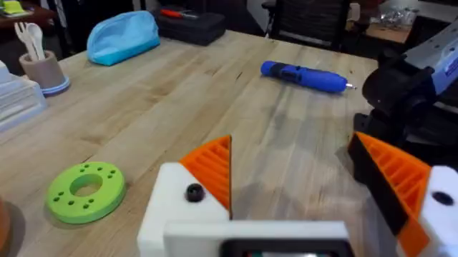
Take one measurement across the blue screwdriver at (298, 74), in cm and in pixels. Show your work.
Physical size ≈ 23.7 cm
Opposite edges: (261, 66), (356, 87)
Size in the image = √((356 - 261)² + (87 - 66)²) = 97 px
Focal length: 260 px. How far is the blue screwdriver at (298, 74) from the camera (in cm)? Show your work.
Distance from the camera = focal length · physical size / size in the image = 260 · 23.7 / 97 = 63.5 cm
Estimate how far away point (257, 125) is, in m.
0.493
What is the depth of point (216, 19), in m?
0.830
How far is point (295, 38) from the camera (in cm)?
172.3
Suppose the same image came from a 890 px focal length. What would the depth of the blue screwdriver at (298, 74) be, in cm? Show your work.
Distance from the camera = focal length · physical size / size in the image = 890 · 23.7 / 97 = 217.5 cm
